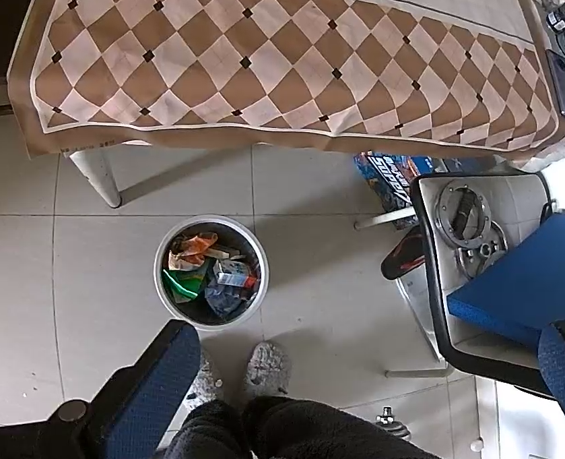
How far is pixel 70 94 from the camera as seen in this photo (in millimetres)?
424

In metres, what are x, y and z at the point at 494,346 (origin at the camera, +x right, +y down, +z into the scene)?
(0.401, 0.235, 0.704)

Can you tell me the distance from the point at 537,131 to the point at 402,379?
35.08 inches

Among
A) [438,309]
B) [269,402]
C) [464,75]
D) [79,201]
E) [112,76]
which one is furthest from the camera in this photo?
[79,201]

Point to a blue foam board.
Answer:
(539,278)

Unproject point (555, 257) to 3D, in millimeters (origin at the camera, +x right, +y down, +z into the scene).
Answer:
(566, 68, 728)

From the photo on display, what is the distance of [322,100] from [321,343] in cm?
83.9

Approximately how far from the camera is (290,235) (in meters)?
1.214

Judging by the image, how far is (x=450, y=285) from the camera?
0.818 metres

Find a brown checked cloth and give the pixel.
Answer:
(283,15)

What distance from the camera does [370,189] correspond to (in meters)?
1.314

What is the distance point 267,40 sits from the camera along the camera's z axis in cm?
48.2

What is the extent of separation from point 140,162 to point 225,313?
20.57 inches

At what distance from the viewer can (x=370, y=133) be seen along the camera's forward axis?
58.7 cm

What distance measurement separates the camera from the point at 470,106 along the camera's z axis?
1.791 ft

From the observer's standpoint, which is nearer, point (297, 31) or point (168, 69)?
point (168, 69)

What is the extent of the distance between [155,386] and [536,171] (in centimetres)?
114.8

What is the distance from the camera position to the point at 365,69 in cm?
50.9

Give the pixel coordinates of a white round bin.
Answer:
[160,271]

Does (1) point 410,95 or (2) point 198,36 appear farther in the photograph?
(1) point 410,95
